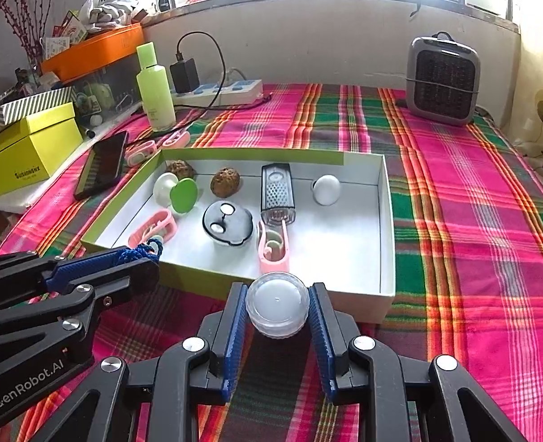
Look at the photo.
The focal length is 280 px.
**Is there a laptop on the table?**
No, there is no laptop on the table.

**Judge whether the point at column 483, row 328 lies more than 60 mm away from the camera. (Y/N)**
Y

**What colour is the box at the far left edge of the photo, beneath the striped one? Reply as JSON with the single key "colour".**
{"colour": "yellow"}

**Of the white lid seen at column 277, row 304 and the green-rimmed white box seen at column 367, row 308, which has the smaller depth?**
the white lid

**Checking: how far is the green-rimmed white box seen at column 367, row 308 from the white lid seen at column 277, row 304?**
62 mm

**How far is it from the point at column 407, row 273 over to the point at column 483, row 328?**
74 mm

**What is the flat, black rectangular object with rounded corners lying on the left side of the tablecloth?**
A smartphone

